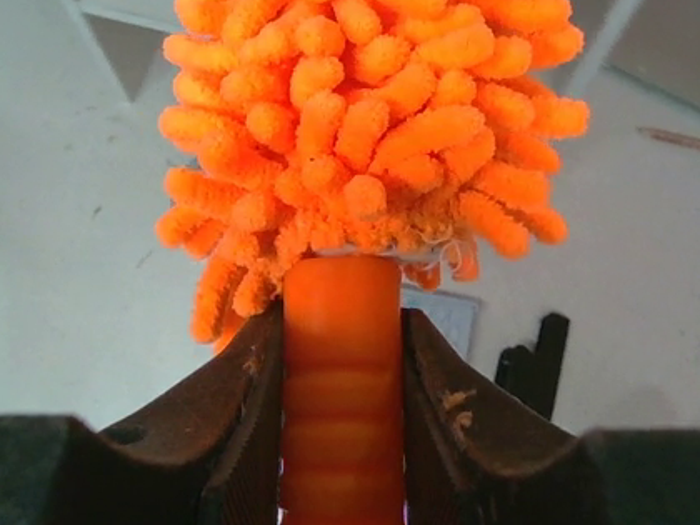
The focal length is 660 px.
Find the depth of the pencil at x=687, y=140. Measure in inches. Reply in plain English.
The image puts the pencil at x=687, y=140 at a depth of 20.7 inches.
The pencil at x=687, y=140 to the surface at x=370, y=239, how far? Measure in inches. Reply in plain English.
The distance of the pencil at x=687, y=140 from the surface at x=370, y=239 is about 19.4 inches.
The surface at x=55, y=10 to the surface at x=37, y=159, how far? Measure in inches. Reply in plain English.
The real-world distance between the surface at x=55, y=10 and the surface at x=37, y=159 is approximately 5.7 inches.
Work out how far the surface at x=55, y=10 is from the camera's viewpoint. Measure in inches. Reply in plain English.
Relative to the camera, the surface at x=55, y=10 sits at a depth of 22.3 inches.
Measure the straight-line distance from the surface at x=529, y=402 to the surface at x=384, y=272. Measure in inches. Reply in plain English.
distance from the surface at x=529, y=402 to the surface at x=384, y=272 is roughly 14.3 inches
What's the camera depth reading for the surface at x=384, y=272? Measure in inches. Reply in plain English.
The depth of the surface at x=384, y=272 is 5.0 inches.
From this vantage point, how far off is the surface at x=585, y=54? Measure in inches. Reply in plain English.
The camera depth at the surface at x=585, y=54 is 13.4 inches.
I need to know: is the surface at x=37, y=159 over 30 inches from the camera? (Y/N)
N
